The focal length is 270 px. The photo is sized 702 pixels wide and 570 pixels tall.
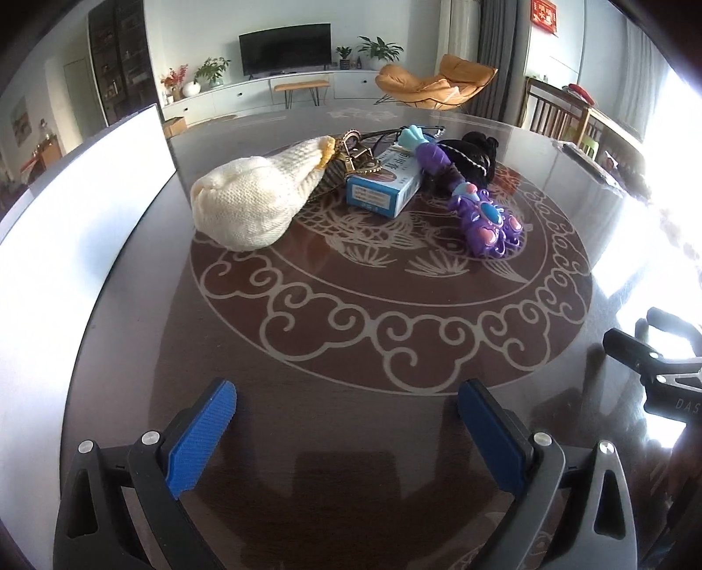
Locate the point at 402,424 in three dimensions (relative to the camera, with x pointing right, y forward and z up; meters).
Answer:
(0.026, 0.110, -0.054)

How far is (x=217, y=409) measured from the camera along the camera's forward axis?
3.73 inches

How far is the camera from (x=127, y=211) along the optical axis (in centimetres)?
19.1

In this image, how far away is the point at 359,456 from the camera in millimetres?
102

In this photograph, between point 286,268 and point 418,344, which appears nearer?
point 418,344

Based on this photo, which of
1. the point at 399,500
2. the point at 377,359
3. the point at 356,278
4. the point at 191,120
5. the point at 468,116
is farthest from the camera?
the point at 191,120

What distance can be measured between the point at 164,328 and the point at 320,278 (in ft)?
0.341

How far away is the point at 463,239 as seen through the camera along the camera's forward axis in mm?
181

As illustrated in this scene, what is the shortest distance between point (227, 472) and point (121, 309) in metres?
0.144

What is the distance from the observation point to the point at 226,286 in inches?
6.23

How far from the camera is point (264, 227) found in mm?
149

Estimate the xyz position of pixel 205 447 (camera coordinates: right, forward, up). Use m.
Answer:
(-0.051, 0.079, -0.053)

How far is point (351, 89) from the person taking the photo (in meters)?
2.047

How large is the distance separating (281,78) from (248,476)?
2.912 metres

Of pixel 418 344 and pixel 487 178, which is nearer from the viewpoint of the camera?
pixel 418 344

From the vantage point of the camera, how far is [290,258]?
0.561 feet

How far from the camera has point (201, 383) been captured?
0.398ft

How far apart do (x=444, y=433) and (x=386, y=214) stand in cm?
15.2

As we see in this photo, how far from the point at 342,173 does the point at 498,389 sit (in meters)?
0.182

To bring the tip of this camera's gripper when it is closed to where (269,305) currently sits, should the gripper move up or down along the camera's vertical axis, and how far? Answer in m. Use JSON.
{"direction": "up", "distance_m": 0.033}

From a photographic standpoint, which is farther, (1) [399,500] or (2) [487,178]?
(2) [487,178]

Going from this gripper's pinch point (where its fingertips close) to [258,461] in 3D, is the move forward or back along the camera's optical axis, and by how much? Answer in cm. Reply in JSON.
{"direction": "back", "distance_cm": 3.0}

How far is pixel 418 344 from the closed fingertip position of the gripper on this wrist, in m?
0.040

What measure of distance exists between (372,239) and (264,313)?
87 mm

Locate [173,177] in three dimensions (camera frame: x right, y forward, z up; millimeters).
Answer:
(-224, 273, 163)

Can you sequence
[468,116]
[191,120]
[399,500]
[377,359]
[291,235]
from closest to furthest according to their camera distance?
[399,500] → [377,359] → [291,235] → [468,116] → [191,120]

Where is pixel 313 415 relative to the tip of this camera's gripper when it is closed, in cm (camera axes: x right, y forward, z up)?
(-1.4, -1.7, -1.6)
